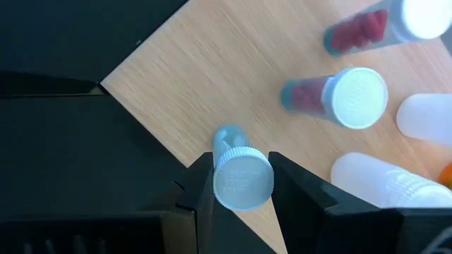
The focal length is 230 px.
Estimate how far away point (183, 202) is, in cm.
6.2
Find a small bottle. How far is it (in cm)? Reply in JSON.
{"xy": [342, 98], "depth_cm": 9.6}
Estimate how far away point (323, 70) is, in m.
0.158
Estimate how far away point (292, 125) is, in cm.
16.1
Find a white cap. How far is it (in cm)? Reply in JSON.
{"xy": [244, 176], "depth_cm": 9.3}
